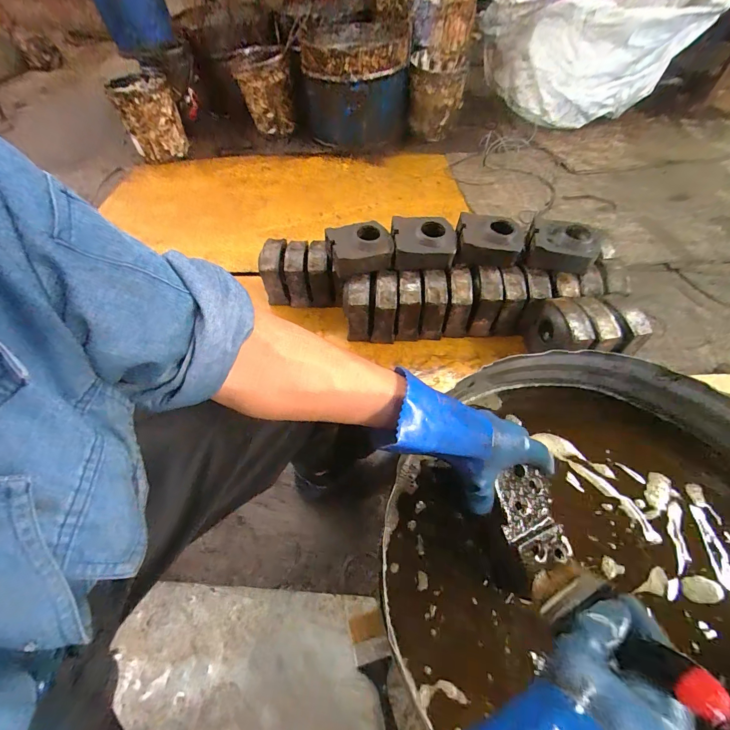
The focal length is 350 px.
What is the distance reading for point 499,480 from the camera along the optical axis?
401mm

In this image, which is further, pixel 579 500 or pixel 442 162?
pixel 442 162

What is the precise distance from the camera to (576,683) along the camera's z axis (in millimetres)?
228

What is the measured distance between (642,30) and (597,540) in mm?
2082

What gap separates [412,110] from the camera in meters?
1.812

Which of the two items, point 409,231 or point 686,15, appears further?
point 686,15

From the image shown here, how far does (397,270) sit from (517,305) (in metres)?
0.360

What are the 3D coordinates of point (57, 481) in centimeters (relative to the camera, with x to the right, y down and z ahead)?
(-18.0, 6.8, 20.5)

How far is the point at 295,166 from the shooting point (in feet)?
6.010

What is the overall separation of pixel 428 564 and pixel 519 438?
8.46 inches

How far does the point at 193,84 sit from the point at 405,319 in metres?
2.052

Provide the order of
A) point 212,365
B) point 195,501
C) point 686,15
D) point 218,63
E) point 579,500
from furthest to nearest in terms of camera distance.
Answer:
1. point 218,63
2. point 686,15
3. point 579,500
4. point 195,501
5. point 212,365

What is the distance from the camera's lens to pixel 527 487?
0.413m

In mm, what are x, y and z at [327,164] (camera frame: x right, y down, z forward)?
(-208, -1105, 1922)

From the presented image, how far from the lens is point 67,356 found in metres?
0.215

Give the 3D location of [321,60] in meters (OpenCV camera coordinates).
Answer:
(-0.202, -1.425, 1.629)

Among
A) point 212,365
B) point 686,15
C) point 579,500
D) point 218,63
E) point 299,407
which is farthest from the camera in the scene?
point 218,63

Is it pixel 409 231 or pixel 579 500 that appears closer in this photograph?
pixel 579 500

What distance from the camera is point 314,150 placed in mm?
1946

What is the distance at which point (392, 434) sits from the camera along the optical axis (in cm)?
69.6

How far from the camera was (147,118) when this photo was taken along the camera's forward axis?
1889mm

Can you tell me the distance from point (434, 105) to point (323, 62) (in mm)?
572

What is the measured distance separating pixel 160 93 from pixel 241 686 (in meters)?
2.569
